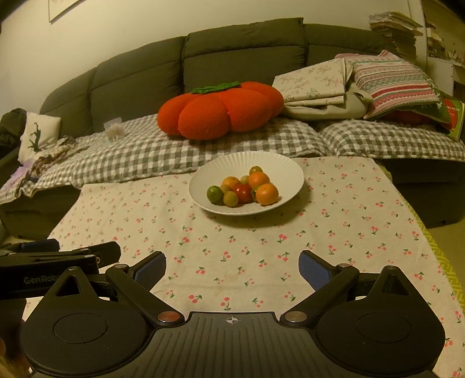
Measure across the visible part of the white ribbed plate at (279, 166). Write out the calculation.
Real size ~ 20.9 cm
Edges: (188, 190), (303, 176)
Size in the image = sqrt((303 - 188)**2 + (190 - 176)**2) = 116 px
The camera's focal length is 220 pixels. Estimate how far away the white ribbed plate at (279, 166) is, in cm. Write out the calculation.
Depth = focal length * real size / size in the image = 220 * 20.9 / 116 = 39.6 cm
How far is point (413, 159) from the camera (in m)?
0.441
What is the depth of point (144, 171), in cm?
52.3
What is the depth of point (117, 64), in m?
0.909
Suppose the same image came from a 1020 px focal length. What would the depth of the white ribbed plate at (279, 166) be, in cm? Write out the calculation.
Depth = focal length * real size / size in the image = 1020 * 20.9 / 116 = 183.8 cm
